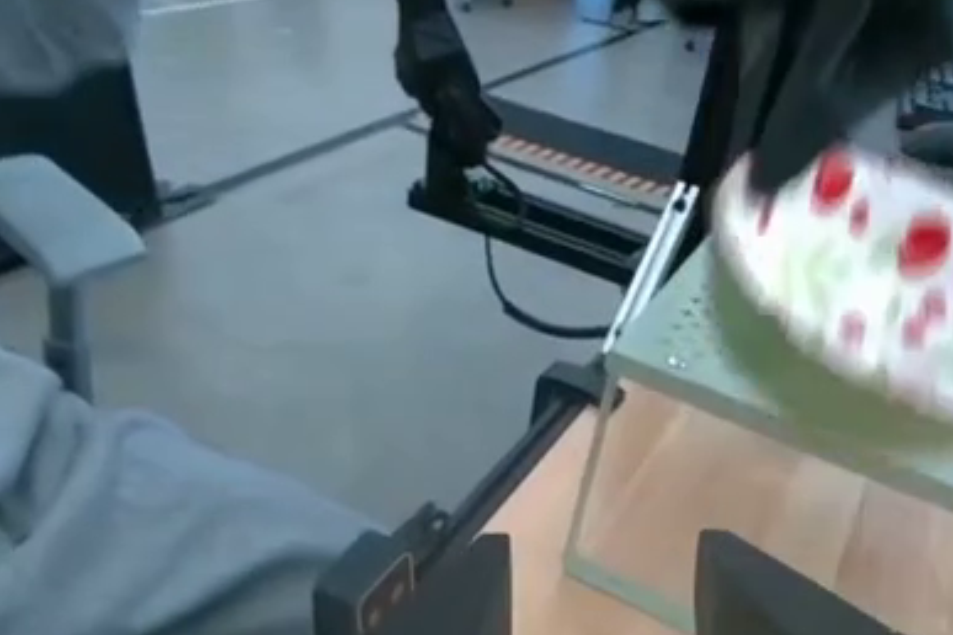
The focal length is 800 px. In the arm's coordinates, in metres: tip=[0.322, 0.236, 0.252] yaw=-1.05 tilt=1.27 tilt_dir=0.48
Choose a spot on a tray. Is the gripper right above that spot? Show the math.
Tray: at (909, 473)
Going straight down, the gripper lands: below the picture
Gap right in the picture ≈ 0.162 m
Gap up in the picture ≈ 0.176 m
Picture right, in the arm's axes = (cos(yaw), sin(yaw)) = (cos(-1.05), sin(-1.05)) = (0.498, -0.867)
Picture up, in the arm's axes = (-sin(yaw), cos(yaw)) = (0.867, 0.498)
Move = gap right * picture right + gap up * picture up = 0.162 * (0.498, -0.867) + 0.176 * (0.867, 0.498) = (0.233, -0.053) m
Target = tip + move = (0.322, 0.236) + (0.233, -0.053) = (0.555, 0.183) m
Distance to move = sqrt(0.233^2 + (-0.053)^2) = 0.239 m
Lined up (within 0.02 m)? 0.239 >= 0.02, so no
